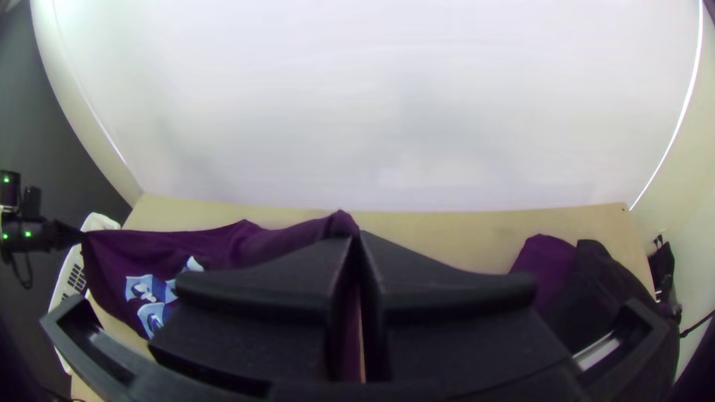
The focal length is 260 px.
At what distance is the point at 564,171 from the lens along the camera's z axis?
16.42 inches

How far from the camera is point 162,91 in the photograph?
443 mm

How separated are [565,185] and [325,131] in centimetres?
54.1

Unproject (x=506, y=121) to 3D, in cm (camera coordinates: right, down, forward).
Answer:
(25.3, -8.4, 37.9)

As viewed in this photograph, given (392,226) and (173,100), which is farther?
(173,100)

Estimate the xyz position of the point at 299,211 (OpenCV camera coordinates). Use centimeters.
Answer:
(-10.2, 7.1, 43.5)

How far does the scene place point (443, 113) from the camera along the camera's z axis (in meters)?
0.395

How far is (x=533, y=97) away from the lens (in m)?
0.336

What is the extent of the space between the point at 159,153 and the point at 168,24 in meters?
0.439

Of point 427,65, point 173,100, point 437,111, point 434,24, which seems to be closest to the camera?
point 434,24

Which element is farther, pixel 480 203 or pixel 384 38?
pixel 480 203

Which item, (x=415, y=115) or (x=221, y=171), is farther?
(x=221, y=171)

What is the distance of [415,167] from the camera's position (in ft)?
1.593

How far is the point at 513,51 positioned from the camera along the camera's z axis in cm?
29.7

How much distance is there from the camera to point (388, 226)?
385 millimetres

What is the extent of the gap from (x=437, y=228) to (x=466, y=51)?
0.266 meters

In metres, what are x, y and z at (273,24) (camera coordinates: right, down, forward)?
(-0.129, -0.225, 0.331)

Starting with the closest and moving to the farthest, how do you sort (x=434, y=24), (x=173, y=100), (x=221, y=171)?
1. (x=434, y=24)
2. (x=173, y=100)
3. (x=221, y=171)

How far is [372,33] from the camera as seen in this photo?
32.6cm

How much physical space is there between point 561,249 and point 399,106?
1.057 ft

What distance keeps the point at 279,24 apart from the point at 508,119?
40.0 cm

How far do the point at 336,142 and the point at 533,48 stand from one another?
1.246ft

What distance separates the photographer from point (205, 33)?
344mm
